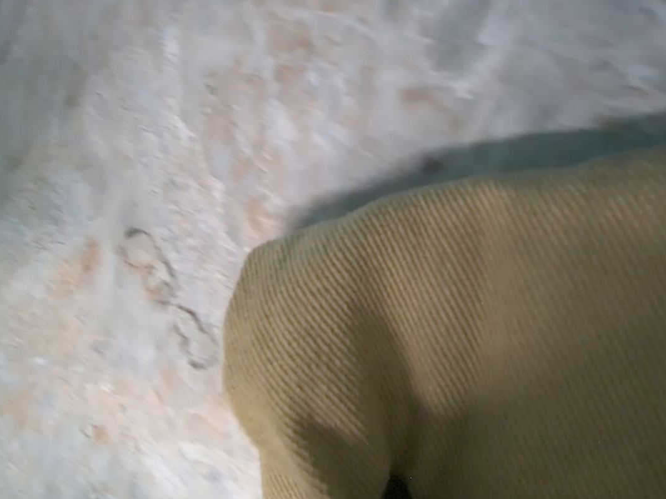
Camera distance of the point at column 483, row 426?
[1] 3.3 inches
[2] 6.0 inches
1
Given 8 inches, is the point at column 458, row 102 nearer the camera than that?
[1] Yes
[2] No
1
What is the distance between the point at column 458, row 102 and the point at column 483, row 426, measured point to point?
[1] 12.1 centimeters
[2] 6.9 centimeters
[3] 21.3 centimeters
2
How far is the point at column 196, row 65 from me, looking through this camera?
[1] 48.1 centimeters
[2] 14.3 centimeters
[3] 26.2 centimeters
2
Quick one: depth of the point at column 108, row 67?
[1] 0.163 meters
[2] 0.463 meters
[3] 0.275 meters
1
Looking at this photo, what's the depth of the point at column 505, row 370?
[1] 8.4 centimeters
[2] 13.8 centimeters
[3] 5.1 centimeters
1
